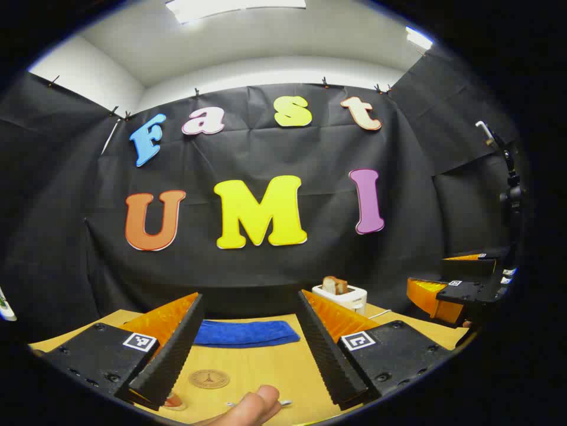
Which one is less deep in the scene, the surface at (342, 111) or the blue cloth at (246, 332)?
the blue cloth at (246, 332)
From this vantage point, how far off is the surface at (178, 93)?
roughly 87.7 centimeters
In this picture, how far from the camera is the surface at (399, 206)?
roughly 67.1 centimeters
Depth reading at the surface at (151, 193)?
roughly 64.0 centimeters
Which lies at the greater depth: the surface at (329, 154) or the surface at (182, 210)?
the surface at (329, 154)
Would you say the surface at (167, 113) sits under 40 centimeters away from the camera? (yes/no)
no
